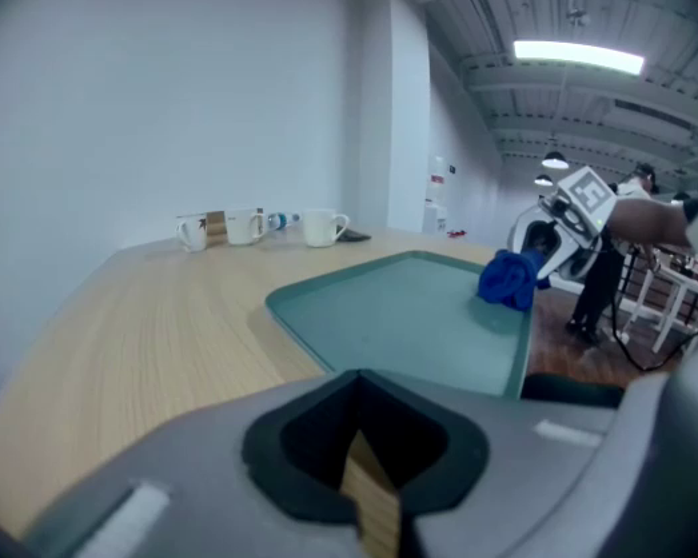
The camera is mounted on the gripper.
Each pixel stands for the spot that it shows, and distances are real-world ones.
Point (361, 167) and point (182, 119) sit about 960 mm from each other.
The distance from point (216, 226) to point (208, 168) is 245 mm.
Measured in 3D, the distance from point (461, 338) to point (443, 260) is 232 mm.
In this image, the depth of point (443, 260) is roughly 383 mm.
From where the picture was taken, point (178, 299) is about 223 mm away.
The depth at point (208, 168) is 633 mm.
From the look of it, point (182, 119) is 489 mm from the camera.
